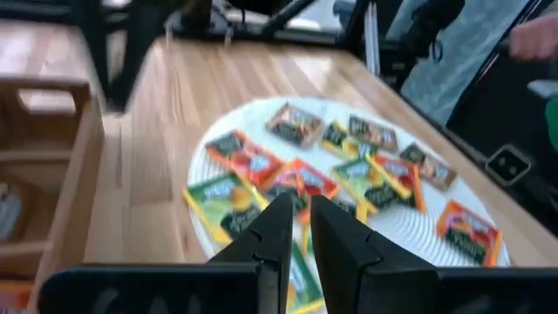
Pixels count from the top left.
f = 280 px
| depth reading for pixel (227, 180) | 29.2 cm. |
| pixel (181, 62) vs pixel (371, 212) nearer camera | Pixel (371, 212). |
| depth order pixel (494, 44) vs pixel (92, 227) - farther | Pixel (494, 44). |
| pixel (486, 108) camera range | 200.3 cm. |
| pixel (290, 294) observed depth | 22.2 cm. |
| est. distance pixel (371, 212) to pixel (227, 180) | 16.0 cm. |
